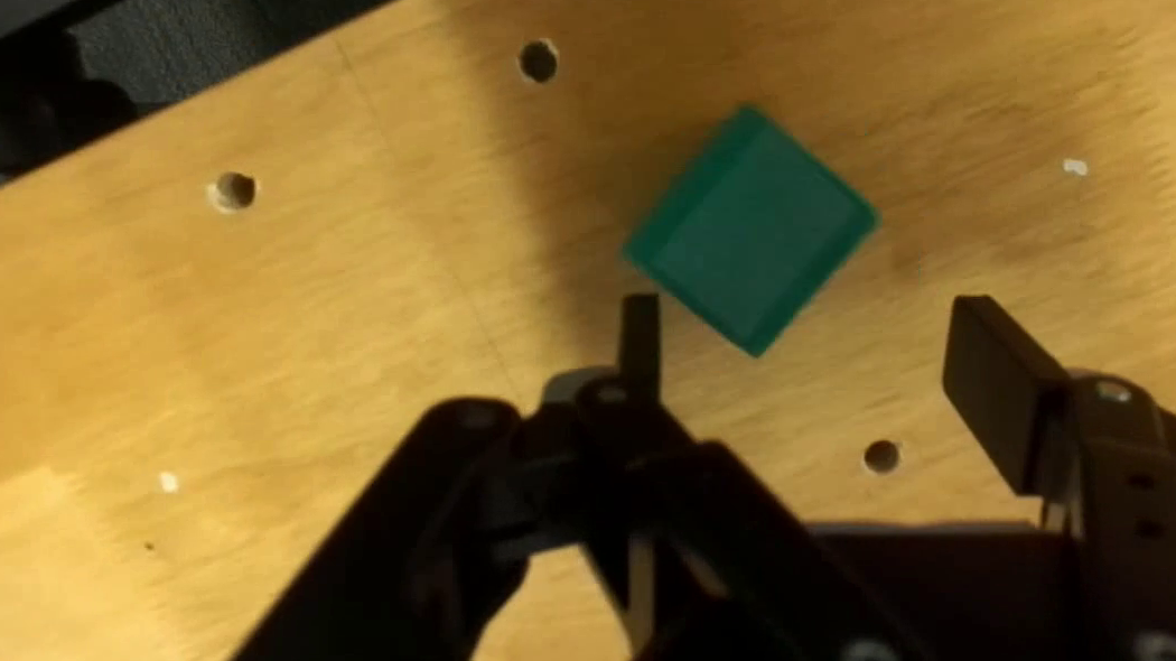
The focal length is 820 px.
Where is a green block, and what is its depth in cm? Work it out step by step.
Position in the image: (756, 231)
Edges: (687, 307), (815, 155)
Apparent size = √((815 - 687)² + (307 - 155)²) = 199 px
Actual size ≈ 4.3 cm
Distance from the camera = focal length · actual size / apparent size = 820 · 4.3 / 199 = 17.7 cm
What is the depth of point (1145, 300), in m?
0.206
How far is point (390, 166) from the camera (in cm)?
19.9
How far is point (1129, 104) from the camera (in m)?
0.194
